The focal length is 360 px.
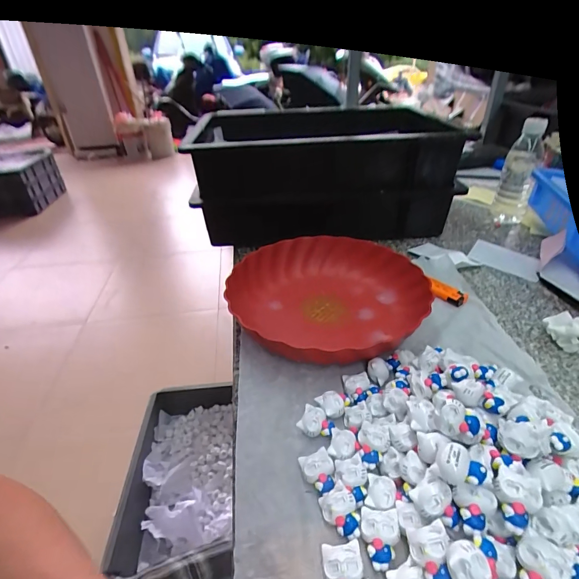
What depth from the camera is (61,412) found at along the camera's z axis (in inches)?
48.50

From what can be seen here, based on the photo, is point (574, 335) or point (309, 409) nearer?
point (309, 409)

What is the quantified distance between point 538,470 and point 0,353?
1.819 m

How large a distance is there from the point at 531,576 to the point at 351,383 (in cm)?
18.5

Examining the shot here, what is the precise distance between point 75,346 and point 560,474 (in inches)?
64.62

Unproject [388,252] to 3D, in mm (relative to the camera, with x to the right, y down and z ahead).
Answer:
(142, -54, 515)

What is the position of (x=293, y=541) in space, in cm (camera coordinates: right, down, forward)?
(0.3, 17.5, 25.0)

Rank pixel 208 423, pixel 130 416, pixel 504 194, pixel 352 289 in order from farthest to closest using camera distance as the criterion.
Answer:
pixel 130 416 → pixel 208 423 → pixel 504 194 → pixel 352 289

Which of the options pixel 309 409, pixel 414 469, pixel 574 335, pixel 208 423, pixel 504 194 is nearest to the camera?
pixel 414 469

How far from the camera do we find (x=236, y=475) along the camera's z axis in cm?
30.0

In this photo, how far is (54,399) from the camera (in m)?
1.279

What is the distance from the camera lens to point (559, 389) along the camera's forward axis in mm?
361

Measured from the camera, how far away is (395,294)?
0.491 m

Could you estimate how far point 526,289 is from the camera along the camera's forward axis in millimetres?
504

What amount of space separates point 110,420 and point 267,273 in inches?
39.12

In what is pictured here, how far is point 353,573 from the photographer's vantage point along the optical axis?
22.3 cm

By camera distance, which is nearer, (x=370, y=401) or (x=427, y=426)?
(x=427, y=426)

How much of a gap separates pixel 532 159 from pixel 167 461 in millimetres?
1087

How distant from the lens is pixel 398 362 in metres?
0.377

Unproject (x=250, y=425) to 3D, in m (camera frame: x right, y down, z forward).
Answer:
(-0.037, 0.128, 0.338)

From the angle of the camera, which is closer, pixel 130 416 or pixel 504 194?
pixel 504 194

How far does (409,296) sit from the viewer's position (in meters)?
0.466

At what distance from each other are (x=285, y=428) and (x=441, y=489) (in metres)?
0.140
